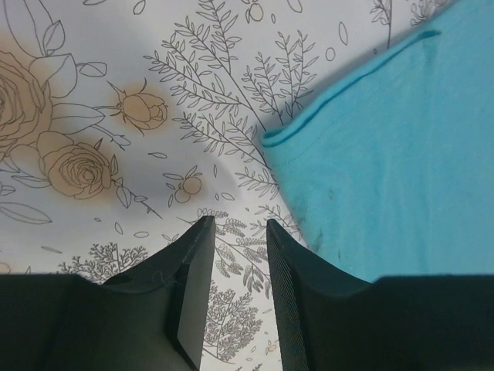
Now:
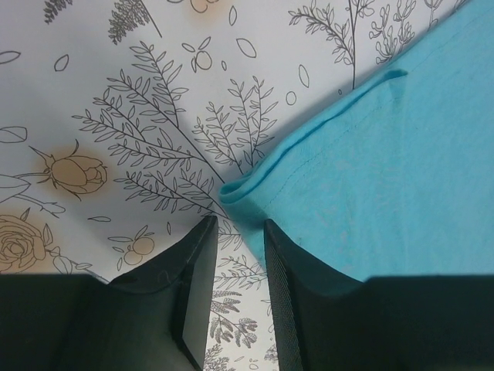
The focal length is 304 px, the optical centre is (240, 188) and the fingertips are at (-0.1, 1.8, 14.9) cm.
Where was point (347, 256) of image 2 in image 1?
[374, 216]
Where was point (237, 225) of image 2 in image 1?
[274, 174]
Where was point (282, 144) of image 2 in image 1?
[320, 97]
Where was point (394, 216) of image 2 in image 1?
[421, 181]
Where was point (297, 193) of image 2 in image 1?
[331, 146]
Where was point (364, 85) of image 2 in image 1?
[399, 44]
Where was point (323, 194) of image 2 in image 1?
[355, 150]
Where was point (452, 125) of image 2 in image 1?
[482, 93]
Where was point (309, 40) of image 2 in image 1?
out of view
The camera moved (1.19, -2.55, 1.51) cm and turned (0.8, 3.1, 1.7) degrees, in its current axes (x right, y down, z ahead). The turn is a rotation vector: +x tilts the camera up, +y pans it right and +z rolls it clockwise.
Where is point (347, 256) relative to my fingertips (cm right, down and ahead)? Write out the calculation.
Match in image 1: (374, 216)
Lens distortion: small
Corrected for the turn = (374, 216) rotated by (-0.8, -3.1, -1.7) degrees = (356, 216)
Disparity in y = 216 - 256 = -40 px
Pixels from centre = 216 - 188 = 28 px
Depth = (focal length * move down - pixels from centre * move ahead) / disparity = (304 * (-2.55) - 28 * 1.51) / (-40) = (-775.2 - 42.28) / (-40) = -817.48 / (-40) = 20.4 cm
Right of the camera = (x - centre x) * depth / focal length = (347 - 240) * 20.4 / 304 = 7.2 cm
Down from the camera = (y - centre y) * depth / focal length = (256 - 188) * 20.4 / 304 = 4.6 cm
From the fingertips = (right, down, depth) - fingertips = (7.2, 4.6, 20.4) - (-0.1, 1.8, 14.9) = (7.3, 2.8, 5.5) cm
Between the fingers? no
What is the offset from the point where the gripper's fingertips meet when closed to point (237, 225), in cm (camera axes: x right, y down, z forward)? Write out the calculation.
Match in image 1: (274, 174)
Lens distortion: small
Corrected for the turn = (274, 174) rotated by (-0.8, -3.1, -1.7) degrees = (257, 178)
Disparity in y = 178 - 225 = -47 px
Pixels from centre = 178 - 188 = -10 px
Depth = (focal length * move down - pixels from centre * move ahead) / disparity = (304 * (-2.55) - (-10) * 1.51) / (-47) = (-775.2 - (-15.1)) / (-47) = -760.1 / (-47) = 16.2 cm
Right of the camera = (x - centre x) * depth / focal length = (237 - 240) * 16.2 / 304 = -0.2 cm
Down from the camera = (y - centre y) * depth / focal length = (225 - 188) * 16.2 / 304 = 2.0 cm
From the fingertips = (right, down, depth) - fingertips = (-0.2, 2.0, 16.2) - (-0.1, 1.8, 14.9) = (-0.1, 0.2, 1.3) cm
Between the fingers? maybe
